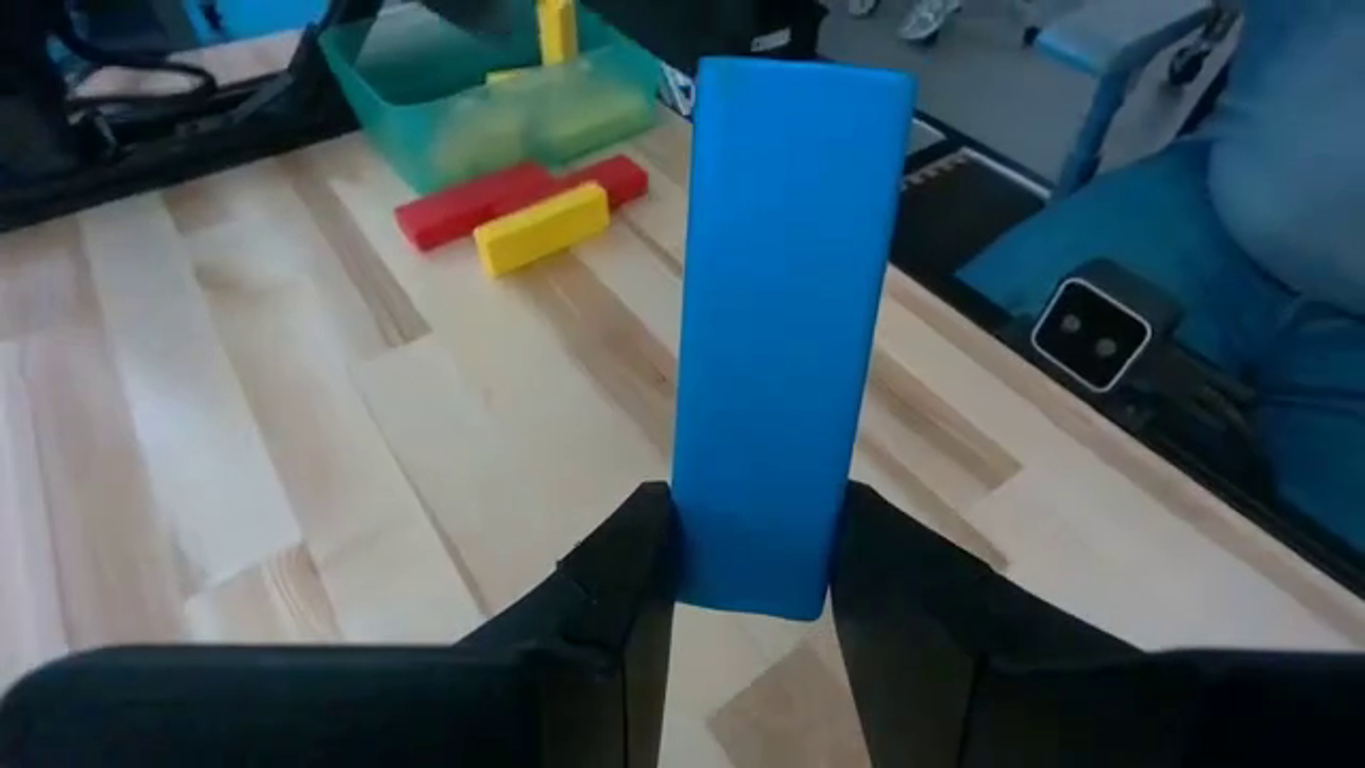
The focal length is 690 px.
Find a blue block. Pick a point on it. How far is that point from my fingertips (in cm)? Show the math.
Where the fingertips would meet: at (752, 511), depth ≈ 11.0 cm
Blue block: at (803, 124), depth ≈ 7.7 cm
Ahead = object depth - fingertip depth = 7.7 - 11.0 = -3.3 cm
Right of the fingertips ≈ 0.3 cm
Down from the fingertips ≈ -4.9 cm
Total distance = sqrt(ahead^2 + right^2 + down^2) = sqrt((-3.3)^2 + 0.3^2 + (-4.9)^2) = 5.9 cm
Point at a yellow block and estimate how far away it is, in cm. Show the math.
Position in the image: (534, 233)
Edge pixels: (481, 254), (606, 204)
Size in pixels = sqrt((606 - 481)^2 + (254 - 204)^2) = 135 px
True size ≈ 7.6 cm
Depth = focal length * true size / size in pixels = 690 * 7.6 / 135 = 38.8 cm
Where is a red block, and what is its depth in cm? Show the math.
Position in the image: (438, 216)
Edge pixels: (403, 232), (550, 175)
Size in pixels = sqrt((550 - 403)^2 + (232 - 175)^2) = 158 px
True size ≈ 9.1 cm
Depth = focal length * true size / size in pixels = 690 * 9.1 / 158 = 39.7 cm
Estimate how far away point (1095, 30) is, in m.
0.828
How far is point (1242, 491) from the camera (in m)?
0.292
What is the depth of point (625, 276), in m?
0.378
